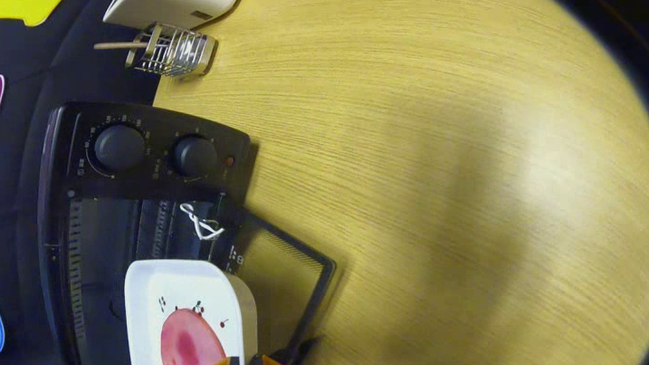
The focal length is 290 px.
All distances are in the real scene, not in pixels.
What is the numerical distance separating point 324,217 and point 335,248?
32 mm

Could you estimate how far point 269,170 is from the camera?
291mm

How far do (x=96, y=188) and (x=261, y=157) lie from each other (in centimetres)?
16.9

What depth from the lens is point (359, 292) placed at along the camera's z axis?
21.7 cm

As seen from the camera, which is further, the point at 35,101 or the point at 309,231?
the point at 35,101

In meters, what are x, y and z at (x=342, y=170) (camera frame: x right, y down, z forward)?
(0.016, -0.012, 0.253)

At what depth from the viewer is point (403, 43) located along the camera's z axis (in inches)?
9.43

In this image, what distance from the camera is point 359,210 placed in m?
0.24

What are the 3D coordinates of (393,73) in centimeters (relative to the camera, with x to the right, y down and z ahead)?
(6.7, -11.3, 24.0)

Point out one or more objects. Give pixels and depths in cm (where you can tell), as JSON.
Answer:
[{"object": "wooden table", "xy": [477, 177], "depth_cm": 19.2}, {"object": "wooden handle", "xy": [117, 46]}, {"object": "black toaster oven", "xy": [115, 204]}, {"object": "white square plate", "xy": [169, 294]}]

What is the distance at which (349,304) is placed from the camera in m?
0.22

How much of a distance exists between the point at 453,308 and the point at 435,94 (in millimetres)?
185

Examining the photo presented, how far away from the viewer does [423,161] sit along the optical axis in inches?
8.50

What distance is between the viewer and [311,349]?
22.0 centimetres

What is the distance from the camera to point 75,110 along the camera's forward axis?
0.14 meters

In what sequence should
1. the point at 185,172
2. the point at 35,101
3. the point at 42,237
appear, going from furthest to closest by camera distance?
the point at 35,101, the point at 185,172, the point at 42,237

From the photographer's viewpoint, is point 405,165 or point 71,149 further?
point 405,165

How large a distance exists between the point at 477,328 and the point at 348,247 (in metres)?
0.13
